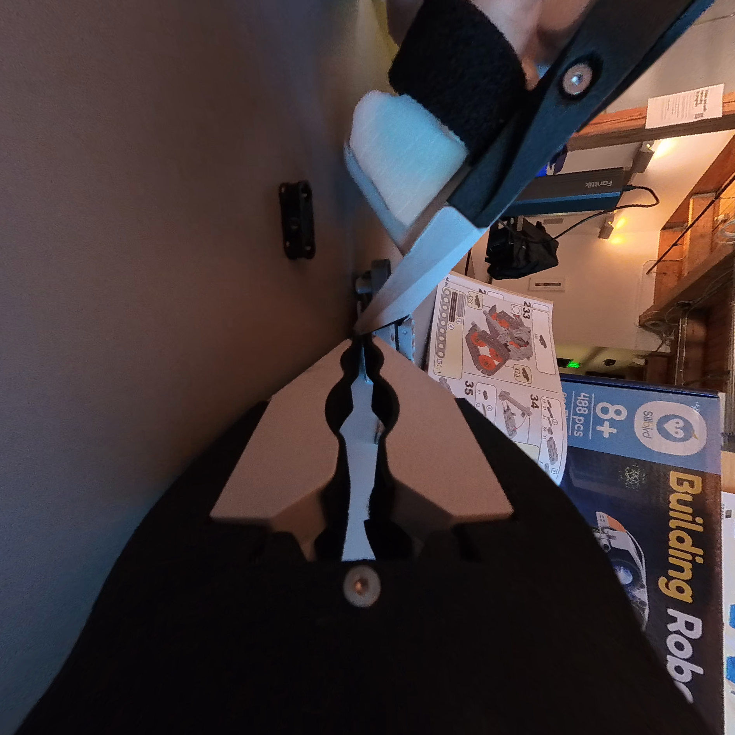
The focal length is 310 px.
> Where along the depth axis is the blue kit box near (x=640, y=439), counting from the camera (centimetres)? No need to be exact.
It's about 26 centimetres away.
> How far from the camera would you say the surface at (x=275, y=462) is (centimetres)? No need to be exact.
About 8 centimetres.
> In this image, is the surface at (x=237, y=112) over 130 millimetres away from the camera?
No
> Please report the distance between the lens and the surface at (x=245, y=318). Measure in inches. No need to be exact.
Somewhere near 4 inches.
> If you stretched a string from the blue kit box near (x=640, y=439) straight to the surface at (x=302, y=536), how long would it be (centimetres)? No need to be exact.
~31 centimetres
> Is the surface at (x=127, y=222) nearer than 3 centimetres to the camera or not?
No
